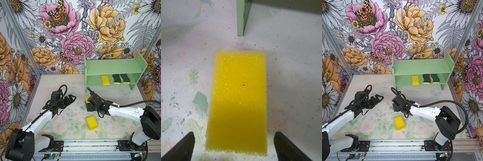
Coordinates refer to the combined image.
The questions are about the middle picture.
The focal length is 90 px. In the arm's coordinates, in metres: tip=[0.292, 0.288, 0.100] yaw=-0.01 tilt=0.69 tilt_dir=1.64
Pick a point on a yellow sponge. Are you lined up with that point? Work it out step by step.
Yellow sponge: pixel (239, 97)
Going straight down, the gripper lands at: (233, 135)
Error right in the picture ≈ 0.007 m
Error up in the picture ≈ 0.039 m
Picture right, in the arm's axes = (cos(yaw), sin(yaw)) = (cos(-0.01), sin(-0.01)) = (1.000, -0.010)
Picture up, in the arm's axes = (-sin(yaw), cos(yaw)) = (0.010, 1.000)
Move = error right * picture right + error up * picture up = 0.007 * (1.000, -0.010) + 0.039 * (0.010, 1.000) = (0.007, 0.039) m
New position = tip + move = (0.292, 0.288) + (0.007, 0.039) = (0.299, 0.327) m
Distance to move = sqrt(0.007^2 + 0.039^2) = 0.040 m
Lined up (within 0.02 m)? 0.040 >= 0.02, so no
